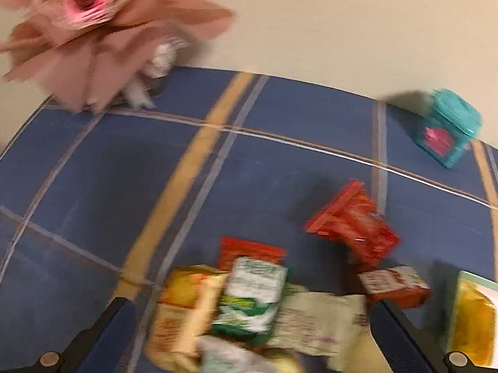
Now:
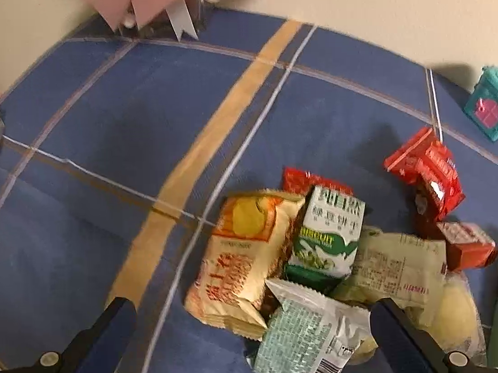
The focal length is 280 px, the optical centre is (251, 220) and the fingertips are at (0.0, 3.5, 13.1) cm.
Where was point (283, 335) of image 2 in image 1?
out of view
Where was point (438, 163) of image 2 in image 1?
[361, 219]
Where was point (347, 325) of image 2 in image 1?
[254, 372]
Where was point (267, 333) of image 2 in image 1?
out of view
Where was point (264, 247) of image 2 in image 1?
[195, 312]
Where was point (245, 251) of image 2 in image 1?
[180, 316]
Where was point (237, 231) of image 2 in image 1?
[176, 300]
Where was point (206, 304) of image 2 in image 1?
[158, 354]
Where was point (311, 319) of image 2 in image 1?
[227, 367]
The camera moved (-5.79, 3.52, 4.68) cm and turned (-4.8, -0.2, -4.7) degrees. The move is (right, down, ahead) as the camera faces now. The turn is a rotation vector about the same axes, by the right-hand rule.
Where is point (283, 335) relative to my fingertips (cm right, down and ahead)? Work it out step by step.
In image 1: out of view, so can't triangulate
Depth by eye ≈ 14.6 cm
Right of the camera ≈ 1.8 cm
Down from the camera ≈ 6.4 cm
From the fingertips = (right, down, depth) - fingertips = (1.8, 6.4, 14.6) - (0.0, 3.5, 13.1) = (1.8, 2.9, 1.5) cm
Would the fingertips close on that exact spot? no
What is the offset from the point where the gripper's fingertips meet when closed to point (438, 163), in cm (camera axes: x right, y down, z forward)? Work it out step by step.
In image 1: (361, 219)
Lens distortion: too large to triangulate
Depth by eye ≈ 19.7 cm
Right of the camera ≈ 16.1 cm
Down from the camera ≈ -4.9 cm
From the fingertips = (right, down, depth) - fingertips = (16.1, -4.9, 19.7) - (0.0, 3.5, 13.1) = (16.1, -8.4, 6.6) cm
Would the fingertips close on that exact spot? no
